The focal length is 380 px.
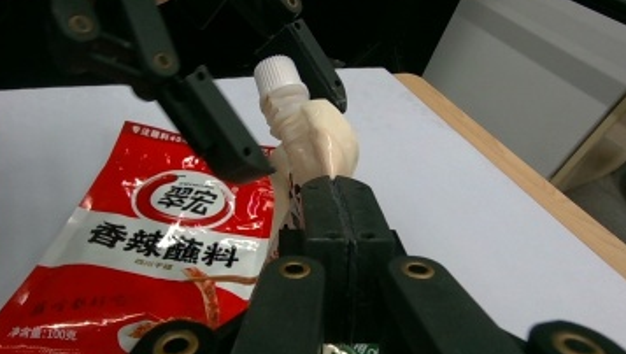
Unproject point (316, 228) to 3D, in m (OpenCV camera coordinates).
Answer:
(0.001, 0.011, 0.082)

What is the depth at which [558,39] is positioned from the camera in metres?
1.30

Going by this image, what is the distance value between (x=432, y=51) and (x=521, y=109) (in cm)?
49.8

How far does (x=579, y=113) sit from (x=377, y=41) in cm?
77.7

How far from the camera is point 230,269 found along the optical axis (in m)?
0.27

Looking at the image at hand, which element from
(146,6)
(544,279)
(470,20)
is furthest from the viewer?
(470,20)

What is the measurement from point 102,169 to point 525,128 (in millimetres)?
1505

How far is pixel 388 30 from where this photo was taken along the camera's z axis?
1588 millimetres

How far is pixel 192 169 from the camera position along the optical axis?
1.136 ft

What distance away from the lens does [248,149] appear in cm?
12.3

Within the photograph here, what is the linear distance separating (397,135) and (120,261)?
340 mm

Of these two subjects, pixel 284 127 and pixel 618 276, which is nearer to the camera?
pixel 284 127

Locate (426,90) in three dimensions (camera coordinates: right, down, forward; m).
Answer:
(0.182, -0.139, 0.619)

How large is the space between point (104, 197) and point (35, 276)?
8.3 cm

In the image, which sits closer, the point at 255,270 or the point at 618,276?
the point at 255,270

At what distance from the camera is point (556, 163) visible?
1.40 meters

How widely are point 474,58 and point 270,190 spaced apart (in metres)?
1.48

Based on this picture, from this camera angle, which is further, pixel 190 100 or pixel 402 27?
pixel 402 27

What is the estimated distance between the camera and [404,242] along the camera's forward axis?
347 millimetres

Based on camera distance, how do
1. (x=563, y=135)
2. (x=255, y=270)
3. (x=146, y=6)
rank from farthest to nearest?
(x=563, y=135) > (x=255, y=270) > (x=146, y=6)

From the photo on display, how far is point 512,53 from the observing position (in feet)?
4.69

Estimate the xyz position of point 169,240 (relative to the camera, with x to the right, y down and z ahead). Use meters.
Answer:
(-0.110, 0.049, 0.286)

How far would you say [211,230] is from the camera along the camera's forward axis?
0.995ft
